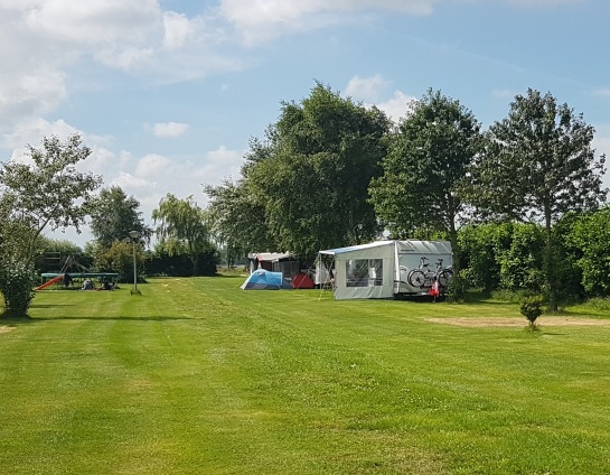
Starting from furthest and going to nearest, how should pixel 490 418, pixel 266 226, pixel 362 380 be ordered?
pixel 266 226 → pixel 362 380 → pixel 490 418

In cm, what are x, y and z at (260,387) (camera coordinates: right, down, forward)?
(-50, 166, 873)

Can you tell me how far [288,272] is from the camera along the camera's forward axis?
4511 centimetres

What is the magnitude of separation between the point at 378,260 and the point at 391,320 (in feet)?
34.8

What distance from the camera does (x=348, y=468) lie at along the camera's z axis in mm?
5380

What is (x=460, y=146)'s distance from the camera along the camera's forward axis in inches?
1118

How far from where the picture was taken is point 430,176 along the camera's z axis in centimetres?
2838

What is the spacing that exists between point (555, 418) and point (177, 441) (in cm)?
328

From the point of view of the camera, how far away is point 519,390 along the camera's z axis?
27.3ft

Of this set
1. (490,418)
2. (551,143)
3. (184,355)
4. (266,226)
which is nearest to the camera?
(490,418)

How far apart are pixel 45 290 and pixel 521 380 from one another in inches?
1412

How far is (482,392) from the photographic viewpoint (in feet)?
26.7

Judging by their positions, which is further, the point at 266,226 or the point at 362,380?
the point at 266,226

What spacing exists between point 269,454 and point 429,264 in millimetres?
23275

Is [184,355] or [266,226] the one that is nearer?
[184,355]

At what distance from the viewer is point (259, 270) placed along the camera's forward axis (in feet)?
144

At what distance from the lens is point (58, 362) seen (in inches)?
444

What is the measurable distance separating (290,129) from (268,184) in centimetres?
299

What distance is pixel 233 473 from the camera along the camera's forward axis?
5.35 metres

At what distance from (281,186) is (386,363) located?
1138 inches

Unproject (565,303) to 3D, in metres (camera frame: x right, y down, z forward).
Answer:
(7.84, 1.96, 23.45)

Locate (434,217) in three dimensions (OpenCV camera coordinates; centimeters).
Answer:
(485, -73, 2949)

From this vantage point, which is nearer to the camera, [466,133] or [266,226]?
[466,133]
